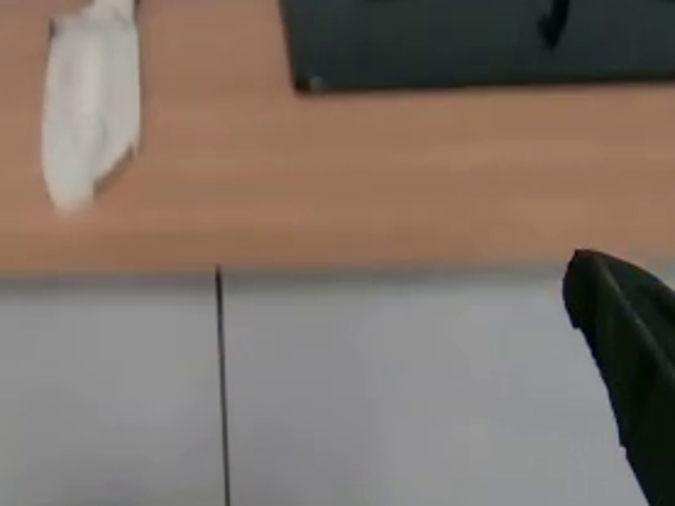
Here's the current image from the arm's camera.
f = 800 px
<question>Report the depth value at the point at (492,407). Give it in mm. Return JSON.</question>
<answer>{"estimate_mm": 363}</answer>
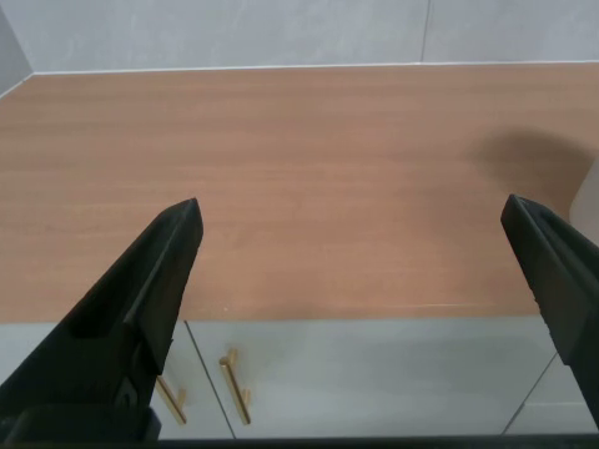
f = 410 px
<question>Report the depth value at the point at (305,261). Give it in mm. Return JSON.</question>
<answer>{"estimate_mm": 404}</answer>
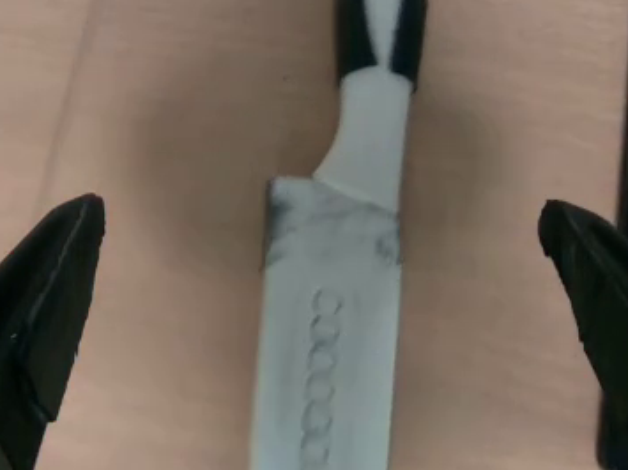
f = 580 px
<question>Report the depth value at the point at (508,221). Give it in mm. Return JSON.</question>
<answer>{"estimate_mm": 195}</answer>
